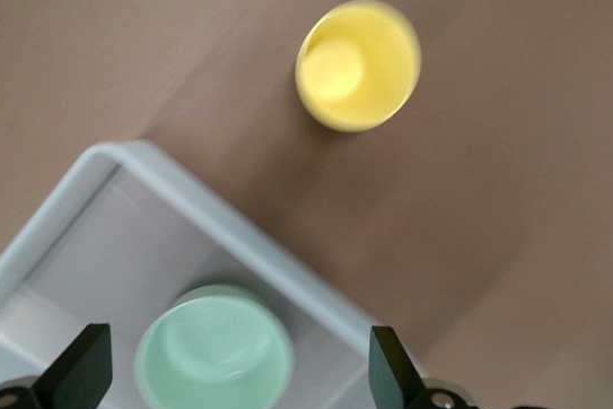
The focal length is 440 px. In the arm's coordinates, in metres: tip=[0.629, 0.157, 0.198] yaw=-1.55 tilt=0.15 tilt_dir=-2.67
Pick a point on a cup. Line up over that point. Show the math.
Cup: at (215, 359)
Spot straight below the gripper: (241, 188)
Offset right in the image ≈ -0.028 m
Offset up in the image ≈ -0.158 m
Image right, in the arm's axes = (cos(yaw), sin(yaw)) = (cos(-1.55), sin(-1.55)) = (0.021, -1.000)
Image up, in the arm's axes = (-sin(yaw), cos(yaw)) = (1.000, 0.021)
Move = offset right · image right + offset up · image up = -0.028 · (0.021, -1.000) + (-0.158) · (1.000, 0.021) = (-0.159, 0.025) m
New position = tip + move = (0.629, 0.157) + (-0.159, 0.025) = (0.470, 0.182) m
Distance to move = √((-0.159)² + 0.025²) = 0.161 m
Already lined up (within 0.02 m)? 0.161 ≥ 0.02, so no
